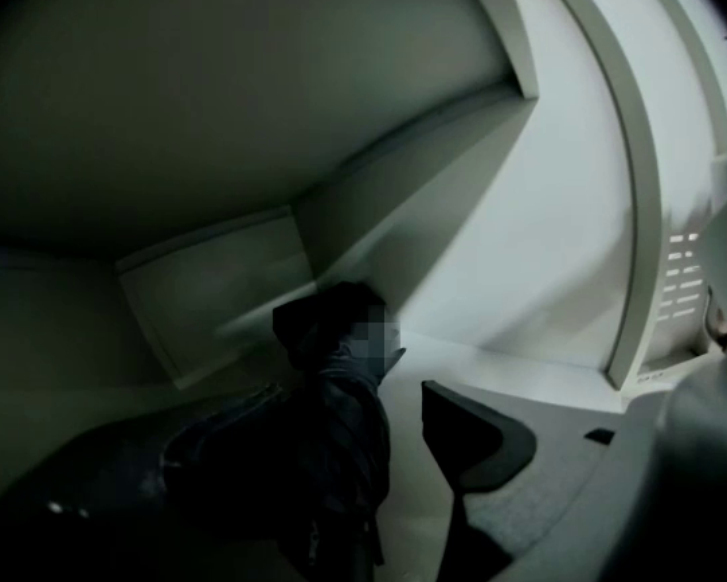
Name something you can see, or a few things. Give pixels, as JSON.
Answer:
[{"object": "locker floor", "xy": [488, 367]}, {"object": "dark folded umbrella", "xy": [333, 387]}]

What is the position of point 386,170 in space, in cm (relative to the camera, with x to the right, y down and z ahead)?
(2.3, -11.5, 17.6)

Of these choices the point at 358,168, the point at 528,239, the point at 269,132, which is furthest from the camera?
the point at 358,168

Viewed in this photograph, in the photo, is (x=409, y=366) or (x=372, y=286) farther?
(x=372, y=286)

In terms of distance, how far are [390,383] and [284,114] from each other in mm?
220

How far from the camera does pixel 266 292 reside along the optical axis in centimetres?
31.8

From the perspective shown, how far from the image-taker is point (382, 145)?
16.6cm

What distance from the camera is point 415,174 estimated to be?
159 mm

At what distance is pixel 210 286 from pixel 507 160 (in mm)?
368

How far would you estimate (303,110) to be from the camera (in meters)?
0.085

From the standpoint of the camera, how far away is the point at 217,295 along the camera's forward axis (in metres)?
0.265

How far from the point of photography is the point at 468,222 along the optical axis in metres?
0.148

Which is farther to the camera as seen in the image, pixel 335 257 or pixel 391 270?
pixel 335 257

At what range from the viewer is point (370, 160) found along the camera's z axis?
0.603 feet

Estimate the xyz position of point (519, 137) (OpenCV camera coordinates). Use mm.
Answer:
(102, -98, 94)

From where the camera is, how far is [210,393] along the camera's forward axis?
0.717 ft

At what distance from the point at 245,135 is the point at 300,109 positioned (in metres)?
0.035

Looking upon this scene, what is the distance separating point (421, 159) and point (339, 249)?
6.48 inches
